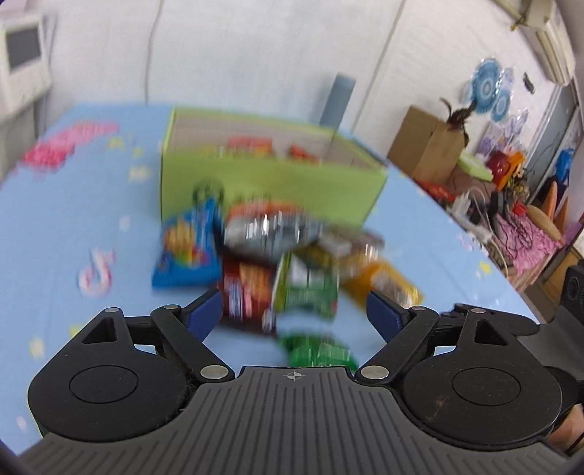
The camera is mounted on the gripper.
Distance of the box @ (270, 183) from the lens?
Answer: 11.7 in
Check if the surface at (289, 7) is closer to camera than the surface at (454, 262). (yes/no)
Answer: no
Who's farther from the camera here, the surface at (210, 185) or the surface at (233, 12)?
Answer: the surface at (233, 12)
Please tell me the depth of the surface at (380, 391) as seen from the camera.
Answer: 2.1 in
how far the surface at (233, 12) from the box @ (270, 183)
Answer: 21.8 in
